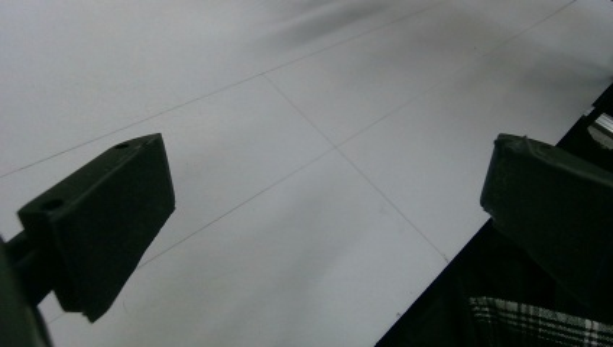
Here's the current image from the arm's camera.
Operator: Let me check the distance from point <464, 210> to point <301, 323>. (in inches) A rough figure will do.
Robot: 5 inches.
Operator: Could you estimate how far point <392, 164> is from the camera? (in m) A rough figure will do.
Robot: 0.23 meters.
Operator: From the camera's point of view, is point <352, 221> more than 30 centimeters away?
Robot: No.
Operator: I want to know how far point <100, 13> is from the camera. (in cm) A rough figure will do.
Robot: 27 centimeters.
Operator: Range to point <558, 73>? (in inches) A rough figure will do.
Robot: 14 inches.
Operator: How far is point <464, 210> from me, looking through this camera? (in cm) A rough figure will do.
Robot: 22 centimeters.
